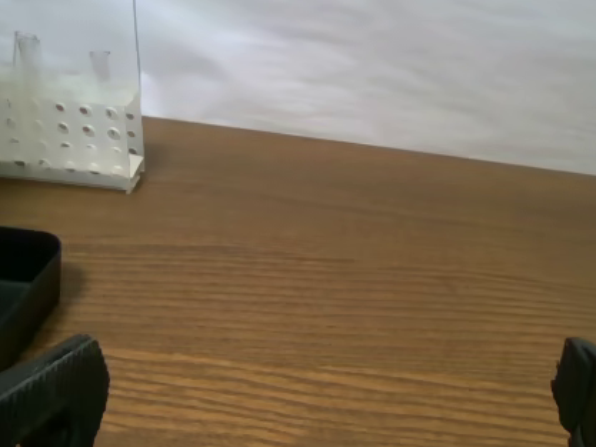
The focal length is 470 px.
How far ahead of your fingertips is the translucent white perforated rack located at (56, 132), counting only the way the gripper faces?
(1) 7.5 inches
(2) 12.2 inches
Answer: 2
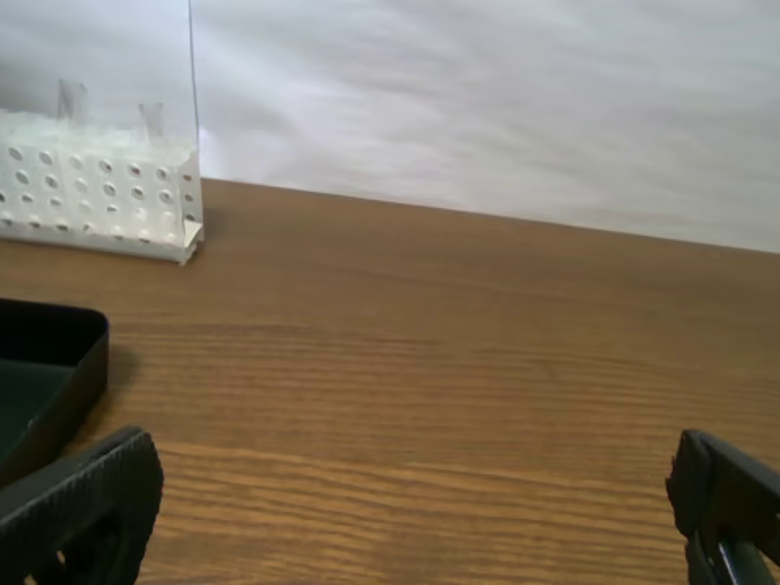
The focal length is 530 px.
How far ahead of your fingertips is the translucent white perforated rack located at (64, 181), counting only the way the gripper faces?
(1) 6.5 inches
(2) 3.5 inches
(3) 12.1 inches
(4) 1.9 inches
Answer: 3
